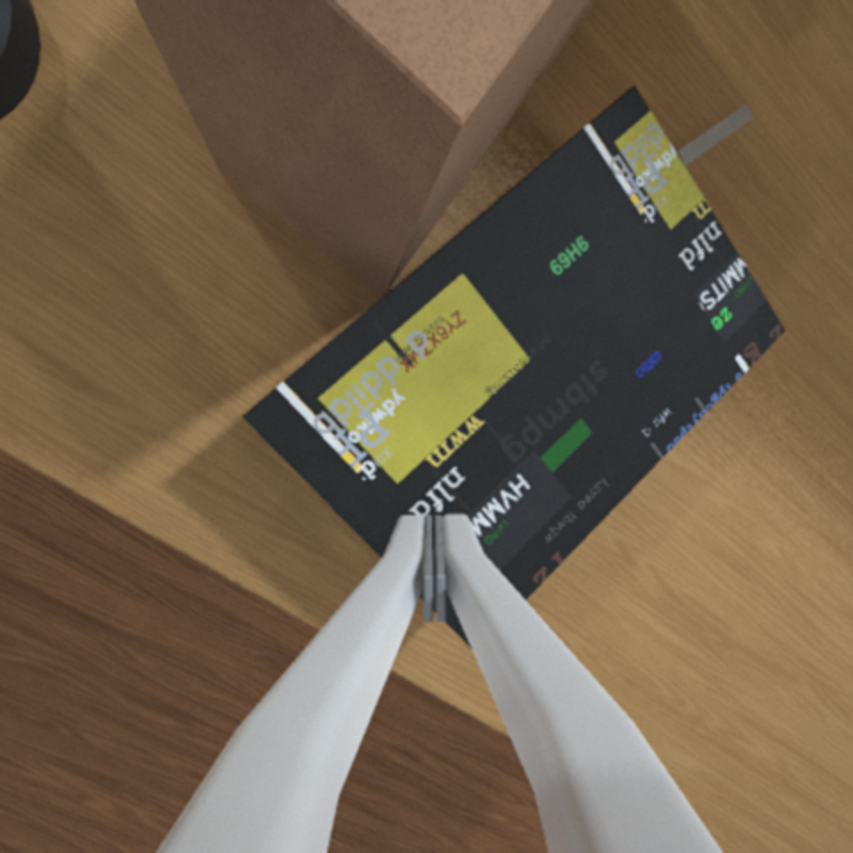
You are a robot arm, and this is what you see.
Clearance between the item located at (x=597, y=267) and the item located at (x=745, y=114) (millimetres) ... 53
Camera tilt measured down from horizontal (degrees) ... 77
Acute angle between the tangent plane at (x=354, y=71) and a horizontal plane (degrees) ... 90
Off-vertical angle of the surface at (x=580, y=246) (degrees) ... 90
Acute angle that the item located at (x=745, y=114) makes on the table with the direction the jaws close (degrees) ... 34
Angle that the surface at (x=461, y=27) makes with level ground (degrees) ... 0
